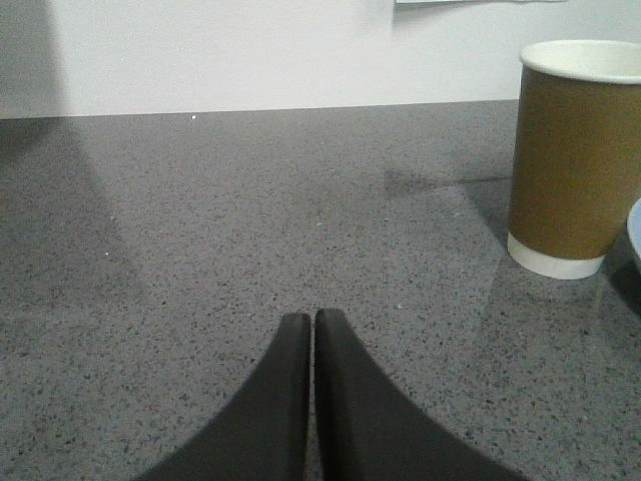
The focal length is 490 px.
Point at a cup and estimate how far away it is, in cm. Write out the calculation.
Location: (571, 150)
Edge pixels: (568, 279), (586, 40)
Size in the image = √((586 − 568)² + (279 − 40)²) = 240 px
True size ≈ 14.1 cm
Distance = focal length × true size / size in the image = 490 × 14.1 / 240 = 28.8 cm
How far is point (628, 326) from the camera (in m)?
0.26
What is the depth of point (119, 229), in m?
0.37
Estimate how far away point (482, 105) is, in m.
0.59
